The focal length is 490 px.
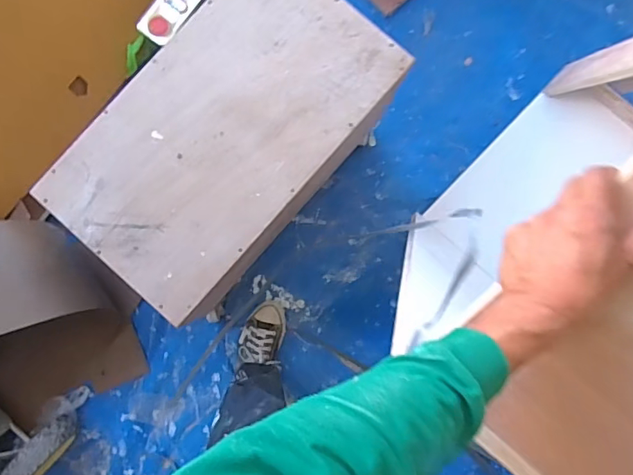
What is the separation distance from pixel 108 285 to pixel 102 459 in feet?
1.524

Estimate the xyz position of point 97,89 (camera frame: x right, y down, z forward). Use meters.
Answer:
(-0.514, -0.346, 1.110)

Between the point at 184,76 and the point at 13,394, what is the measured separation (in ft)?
2.982

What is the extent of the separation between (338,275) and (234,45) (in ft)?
2.125

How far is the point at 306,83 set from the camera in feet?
3.062

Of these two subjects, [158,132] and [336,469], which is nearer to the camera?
[336,469]

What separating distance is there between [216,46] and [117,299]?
688mm

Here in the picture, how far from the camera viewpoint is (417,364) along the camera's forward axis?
379 mm

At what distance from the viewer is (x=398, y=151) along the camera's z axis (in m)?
1.352

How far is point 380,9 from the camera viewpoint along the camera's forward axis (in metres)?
1.352

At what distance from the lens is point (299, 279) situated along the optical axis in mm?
1305

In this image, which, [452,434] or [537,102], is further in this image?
[537,102]

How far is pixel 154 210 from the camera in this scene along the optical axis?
899 mm

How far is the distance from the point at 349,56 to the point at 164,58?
0.352 metres

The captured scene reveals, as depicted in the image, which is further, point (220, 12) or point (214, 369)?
point (214, 369)

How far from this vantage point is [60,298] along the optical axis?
3.778 feet

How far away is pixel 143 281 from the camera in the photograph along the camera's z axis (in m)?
0.893

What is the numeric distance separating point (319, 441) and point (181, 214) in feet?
2.168

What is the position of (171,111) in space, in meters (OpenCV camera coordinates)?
(-0.277, -0.238, 0.909)

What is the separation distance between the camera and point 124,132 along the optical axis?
35.39 inches

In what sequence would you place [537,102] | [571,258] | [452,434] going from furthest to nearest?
[537,102] > [571,258] > [452,434]

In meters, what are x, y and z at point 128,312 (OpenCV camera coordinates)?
(-0.494, 0.196, 1.248)

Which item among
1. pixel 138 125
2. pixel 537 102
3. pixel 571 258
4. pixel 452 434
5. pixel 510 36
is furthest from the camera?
pixel 510 36
